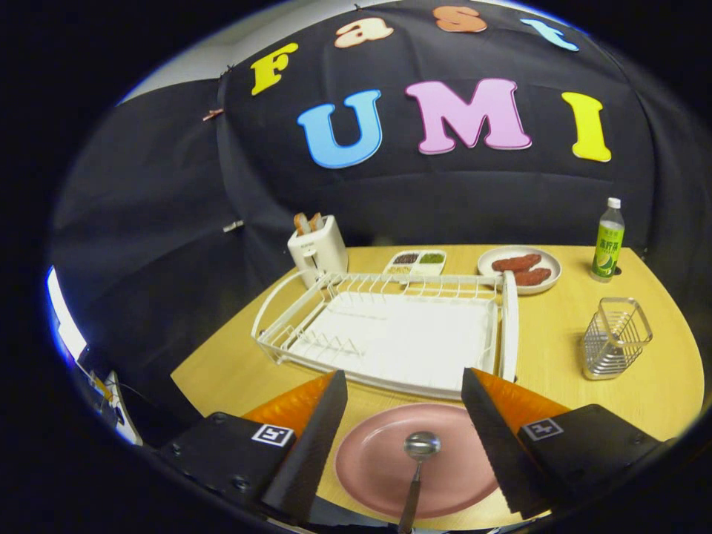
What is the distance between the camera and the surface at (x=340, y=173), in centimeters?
Roughly 74.1 cm.
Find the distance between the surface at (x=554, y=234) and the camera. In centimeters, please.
Close to 55.9 cm.
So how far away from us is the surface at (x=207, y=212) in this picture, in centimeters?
The surface at (x=207, y=212) sits about 79.3 cm away.
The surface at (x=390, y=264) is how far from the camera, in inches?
That's 25.2 in.
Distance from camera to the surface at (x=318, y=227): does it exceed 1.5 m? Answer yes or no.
No
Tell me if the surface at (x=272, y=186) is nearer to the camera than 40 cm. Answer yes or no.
No
